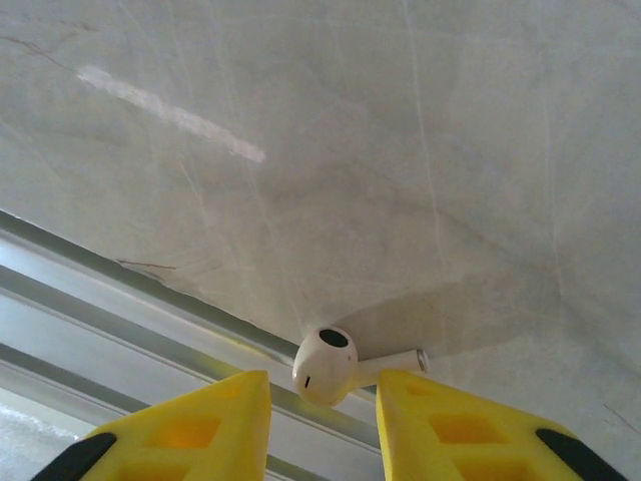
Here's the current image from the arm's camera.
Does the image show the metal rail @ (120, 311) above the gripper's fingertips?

yes

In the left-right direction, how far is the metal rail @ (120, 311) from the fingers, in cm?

5.2 centimetres left

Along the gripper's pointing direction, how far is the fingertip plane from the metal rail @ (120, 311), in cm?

1.5 centimetres

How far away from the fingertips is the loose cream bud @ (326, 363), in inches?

0.3 inches

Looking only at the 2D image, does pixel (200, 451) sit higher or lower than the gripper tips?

lower

